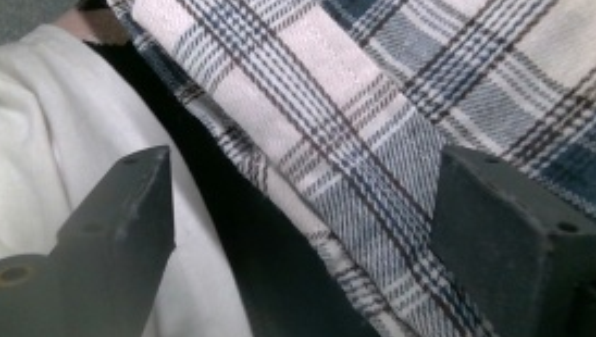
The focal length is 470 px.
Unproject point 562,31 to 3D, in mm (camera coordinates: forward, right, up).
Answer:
(133, 72, 38)

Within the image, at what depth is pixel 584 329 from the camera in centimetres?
7.5

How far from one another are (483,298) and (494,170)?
2.4cm

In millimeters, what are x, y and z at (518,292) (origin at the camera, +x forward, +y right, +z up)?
(79, 35, -20)

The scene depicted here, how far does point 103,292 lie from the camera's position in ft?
0.235

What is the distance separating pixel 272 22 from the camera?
15.6cm

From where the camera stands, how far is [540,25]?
13.5 cm

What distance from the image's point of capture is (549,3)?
134 mm

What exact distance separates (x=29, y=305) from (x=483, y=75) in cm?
13.0

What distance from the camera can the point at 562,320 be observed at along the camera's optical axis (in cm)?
7.6

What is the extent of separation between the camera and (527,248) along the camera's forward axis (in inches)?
3.02

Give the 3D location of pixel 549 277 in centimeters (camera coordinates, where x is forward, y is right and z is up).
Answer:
(7.4, 3.7, -1.6)

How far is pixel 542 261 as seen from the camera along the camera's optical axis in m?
0.074

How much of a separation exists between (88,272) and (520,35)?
12.8 cm

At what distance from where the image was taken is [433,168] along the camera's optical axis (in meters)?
0.147

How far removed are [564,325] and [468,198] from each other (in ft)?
0.085

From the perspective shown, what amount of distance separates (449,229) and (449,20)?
2.96 inches
